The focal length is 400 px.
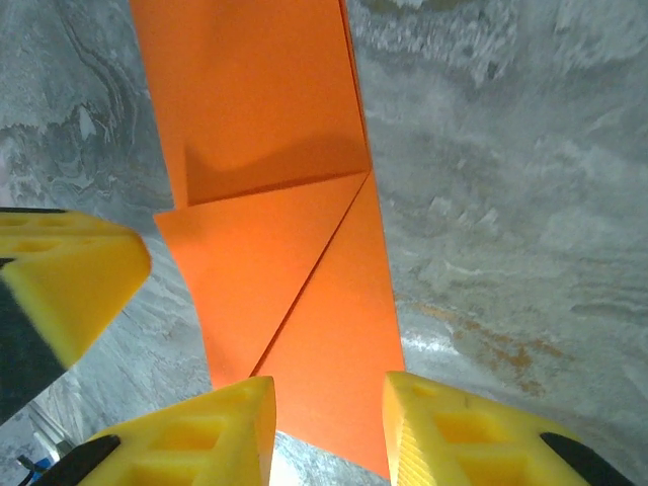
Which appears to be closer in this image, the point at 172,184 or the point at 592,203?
the point at 592,203

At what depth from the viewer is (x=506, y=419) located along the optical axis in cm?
6.8

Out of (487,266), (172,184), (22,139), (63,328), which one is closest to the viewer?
(487,266)

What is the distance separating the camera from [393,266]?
108mm

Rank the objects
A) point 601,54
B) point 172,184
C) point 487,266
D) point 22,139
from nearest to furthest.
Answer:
point 601,54, point 487,266, point 172,184, point 22,139

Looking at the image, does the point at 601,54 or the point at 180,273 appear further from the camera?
the point at 180,273

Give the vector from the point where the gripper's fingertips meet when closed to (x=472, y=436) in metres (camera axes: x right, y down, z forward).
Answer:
(0.026, 0.000, -0.021)

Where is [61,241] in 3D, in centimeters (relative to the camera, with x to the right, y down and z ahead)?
(-8.0, -0.1, 11.9)

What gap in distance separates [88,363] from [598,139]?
38.4cm

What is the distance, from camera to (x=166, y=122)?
6.53 inches

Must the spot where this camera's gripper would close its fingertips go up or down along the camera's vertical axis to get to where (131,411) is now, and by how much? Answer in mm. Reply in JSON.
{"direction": "down", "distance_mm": 89}

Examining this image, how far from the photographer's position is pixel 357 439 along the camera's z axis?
13.4cm

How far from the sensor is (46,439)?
58.0cm

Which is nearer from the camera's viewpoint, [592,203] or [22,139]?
[592,203]

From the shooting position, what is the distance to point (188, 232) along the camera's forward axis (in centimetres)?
17.3

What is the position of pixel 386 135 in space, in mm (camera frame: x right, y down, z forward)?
(15, -27, 100)

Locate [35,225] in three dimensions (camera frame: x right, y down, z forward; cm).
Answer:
(-9.6, -0.6, 13.0)

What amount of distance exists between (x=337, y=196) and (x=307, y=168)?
0.046ft

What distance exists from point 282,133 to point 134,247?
0.203ft

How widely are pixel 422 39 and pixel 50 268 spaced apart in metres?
0.113

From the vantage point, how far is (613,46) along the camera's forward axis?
6.8 cm

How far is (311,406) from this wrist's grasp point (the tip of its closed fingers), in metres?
0.059

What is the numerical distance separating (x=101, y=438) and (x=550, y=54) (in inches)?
4.11

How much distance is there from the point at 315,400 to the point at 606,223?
4.29 inches

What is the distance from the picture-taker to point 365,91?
101 mm

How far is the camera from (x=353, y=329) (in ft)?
0.403

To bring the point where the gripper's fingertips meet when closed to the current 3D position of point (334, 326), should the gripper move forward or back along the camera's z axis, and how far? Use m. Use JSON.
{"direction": "forward", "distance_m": 0.035}
